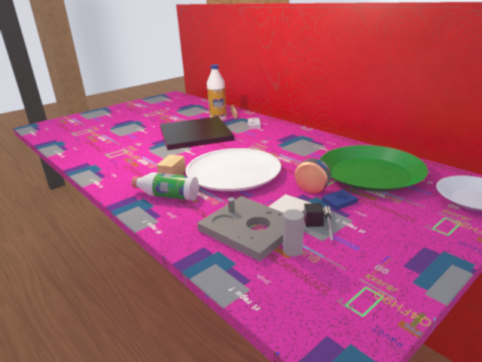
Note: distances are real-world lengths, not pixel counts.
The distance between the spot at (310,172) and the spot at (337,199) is 9 centimetres.
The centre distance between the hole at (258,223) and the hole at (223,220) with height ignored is 8 centimetres.
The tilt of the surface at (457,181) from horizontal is 32°.
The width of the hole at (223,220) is 5 centimetres.
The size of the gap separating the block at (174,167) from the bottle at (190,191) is 5 centimetres.
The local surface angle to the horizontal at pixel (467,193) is 0°.
